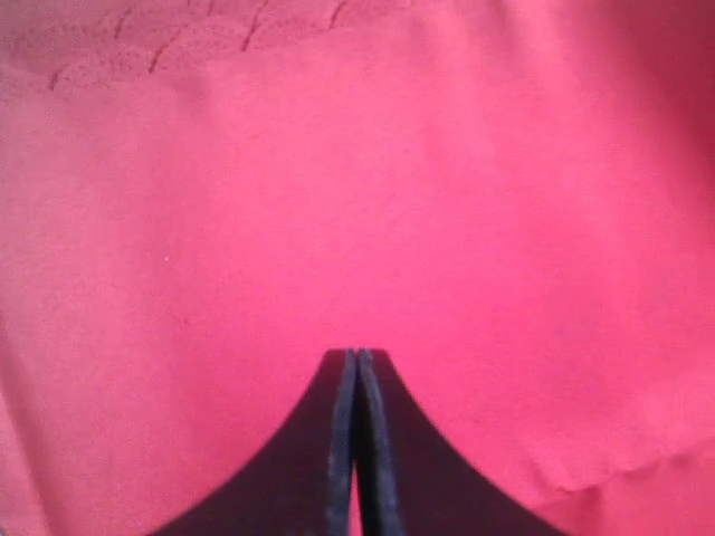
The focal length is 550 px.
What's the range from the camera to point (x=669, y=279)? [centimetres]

25.5

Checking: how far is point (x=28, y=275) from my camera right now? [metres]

0.208

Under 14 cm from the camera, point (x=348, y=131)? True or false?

false

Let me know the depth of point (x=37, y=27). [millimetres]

211

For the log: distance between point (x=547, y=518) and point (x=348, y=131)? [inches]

7.3

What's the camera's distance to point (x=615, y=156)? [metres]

0.253

